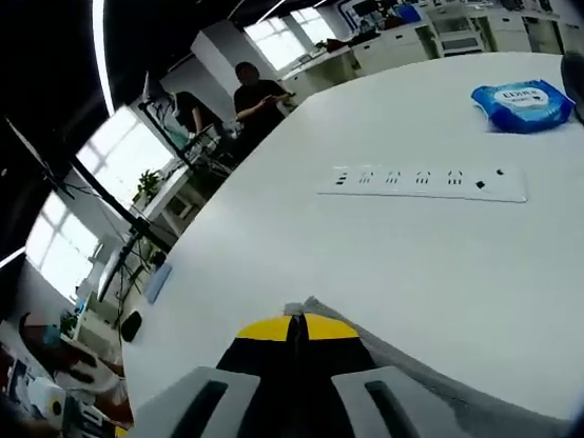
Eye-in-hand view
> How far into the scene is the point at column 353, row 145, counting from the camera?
In camera coordinates, the point at column 353, row 145 has a depth of 14.8 inches.
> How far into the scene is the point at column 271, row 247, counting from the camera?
In camera coordinates, the point at column 271, row 247 has a depth of 12.5 inches.
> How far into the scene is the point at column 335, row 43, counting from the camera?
In camera coordinates, the point at column 335, row 43 has a depth of 97.4 inches.
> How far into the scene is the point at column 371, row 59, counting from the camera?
In camera coordinates, the point at column 371, row 59 has a depth of 71.5 inches.
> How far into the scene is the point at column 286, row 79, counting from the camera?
In camera coordinates, the point at column 286, row 79 has a depth of 108.0 inches.
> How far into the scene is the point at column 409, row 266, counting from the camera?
In camera coordinates, the point at column 409, row 266 has a depth of 7.0 inches.
